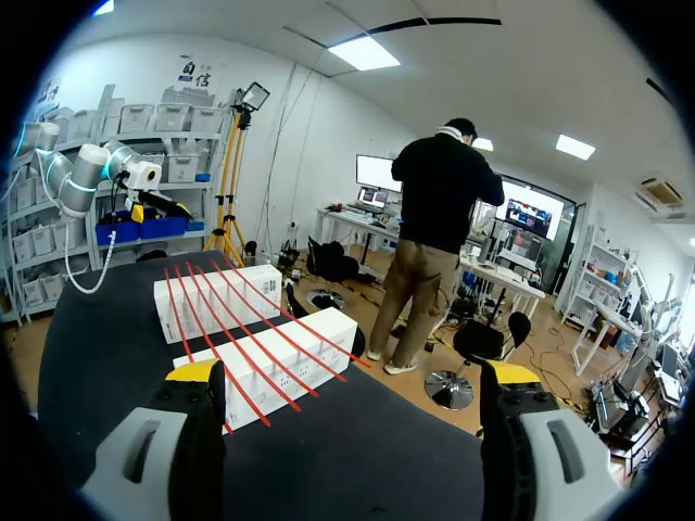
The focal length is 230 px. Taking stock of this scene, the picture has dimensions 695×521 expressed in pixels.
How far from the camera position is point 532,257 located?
154.2 centimetres

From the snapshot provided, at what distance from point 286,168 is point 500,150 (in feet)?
13.078

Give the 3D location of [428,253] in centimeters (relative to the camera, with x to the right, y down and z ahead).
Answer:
(36.9, -6.1, 108.5)

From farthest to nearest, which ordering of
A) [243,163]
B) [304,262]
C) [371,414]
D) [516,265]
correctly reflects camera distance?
[304,262] → [243,163] → [516,265] → [371,414]

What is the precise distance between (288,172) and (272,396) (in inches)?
112.12

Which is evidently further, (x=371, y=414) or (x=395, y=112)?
(x=395, y=112)

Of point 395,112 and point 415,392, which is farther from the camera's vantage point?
point 395,112

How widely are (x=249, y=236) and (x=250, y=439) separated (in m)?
2.679

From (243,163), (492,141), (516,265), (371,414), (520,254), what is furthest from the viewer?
(492,141)

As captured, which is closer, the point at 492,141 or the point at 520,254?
the point at 520,254

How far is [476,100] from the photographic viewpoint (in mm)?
2034

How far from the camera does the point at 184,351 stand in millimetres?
323

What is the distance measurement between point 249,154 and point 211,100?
81.6cm

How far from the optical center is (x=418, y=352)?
1654 millimetres

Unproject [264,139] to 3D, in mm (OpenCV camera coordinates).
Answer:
(-1028, -1461, 2212)

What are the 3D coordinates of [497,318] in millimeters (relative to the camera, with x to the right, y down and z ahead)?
(1725, 629, 2291)

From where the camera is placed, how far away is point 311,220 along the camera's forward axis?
3272 mm

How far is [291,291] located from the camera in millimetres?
896

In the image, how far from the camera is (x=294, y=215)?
300.9 cm

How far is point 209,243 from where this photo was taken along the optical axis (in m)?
1.676

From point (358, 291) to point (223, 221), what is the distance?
156.0 centimetres

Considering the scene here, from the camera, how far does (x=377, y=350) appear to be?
4.865 ft

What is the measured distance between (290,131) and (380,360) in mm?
2703
